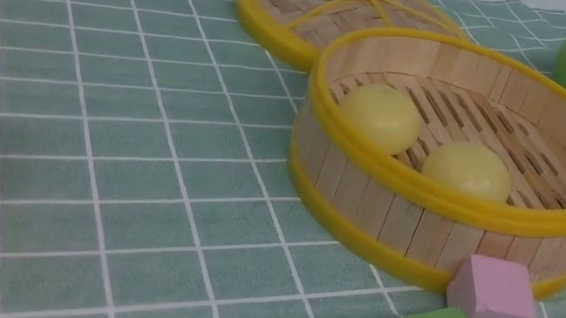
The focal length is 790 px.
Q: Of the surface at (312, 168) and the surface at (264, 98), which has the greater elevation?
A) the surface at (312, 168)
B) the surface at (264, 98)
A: A
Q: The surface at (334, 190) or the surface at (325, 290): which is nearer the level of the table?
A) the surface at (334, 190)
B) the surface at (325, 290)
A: B
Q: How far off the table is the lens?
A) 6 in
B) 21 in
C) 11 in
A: C
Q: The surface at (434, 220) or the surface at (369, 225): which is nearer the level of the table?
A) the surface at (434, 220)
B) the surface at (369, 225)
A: B
